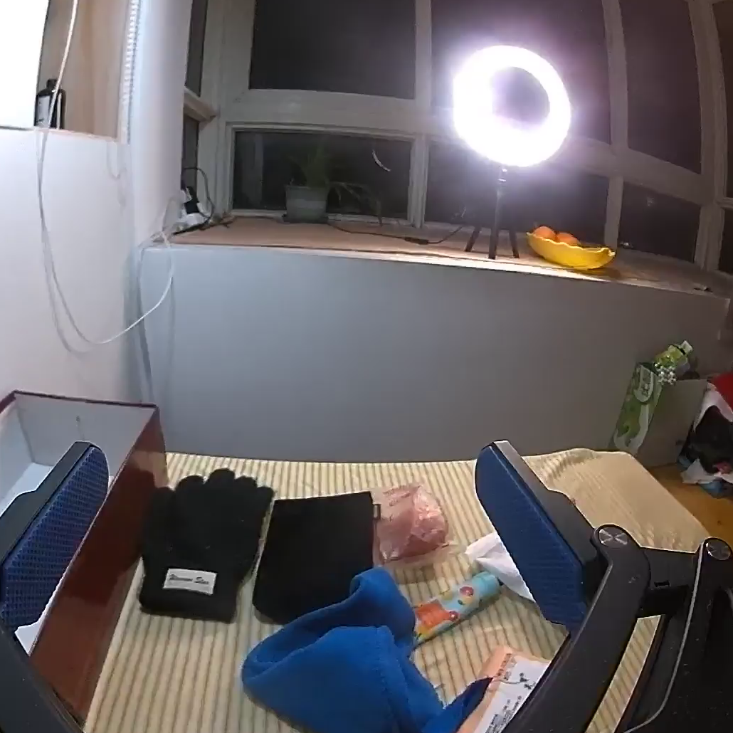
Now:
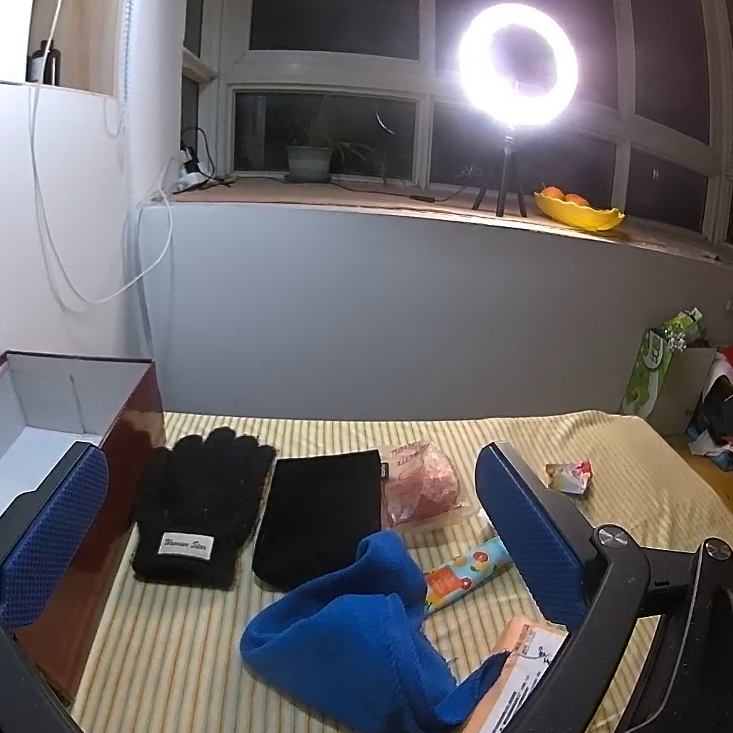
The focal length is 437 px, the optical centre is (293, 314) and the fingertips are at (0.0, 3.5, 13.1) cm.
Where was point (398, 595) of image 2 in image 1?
[388, 627]
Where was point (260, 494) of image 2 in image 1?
[259, 532]
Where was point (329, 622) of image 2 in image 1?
[324, 651]
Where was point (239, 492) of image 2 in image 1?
[239, 530]
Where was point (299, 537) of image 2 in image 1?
[296, 573]
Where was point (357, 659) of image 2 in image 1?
[350, 684]
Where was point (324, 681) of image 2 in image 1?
[320, 705]
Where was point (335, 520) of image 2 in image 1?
[329, 558]
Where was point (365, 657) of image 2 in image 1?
[357, 682]
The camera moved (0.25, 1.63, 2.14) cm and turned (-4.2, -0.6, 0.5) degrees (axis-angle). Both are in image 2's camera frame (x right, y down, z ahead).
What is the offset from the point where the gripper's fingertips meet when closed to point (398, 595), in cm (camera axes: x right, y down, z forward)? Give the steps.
Match in image 1: (388, 627)
Lens distortion: too large to triangulate
Depth ≈ 22.5 cm
Right of the camera ≈ 6.5 cm
Down from the camera ≈ 17.5 cm
From the fingertips = (right, down, depth) - fingertips = (6.5, 17.5, 22.5) - (0.0, 3.5, 13.1) = (6.5, 14.0, 9.4) cm
Would the fingertips close on that exact spot? no
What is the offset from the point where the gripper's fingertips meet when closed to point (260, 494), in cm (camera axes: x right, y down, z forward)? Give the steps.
Match in image 1: (259, 532)
Lens distortion: too large to triangulate
Depth ≈ 34.9 cm
Right of the camera ≈ -2.8 cm
Down from the camera ≈ 15.3 cm
From the fingertips = (right, down, depth) - fingertips = (-2.8, 15.3, 34.9) - (0.0, 3.5, 13.1) = (-2.8, 11.8, 21.8) cm
Would the fingertips close on that exact spot? no
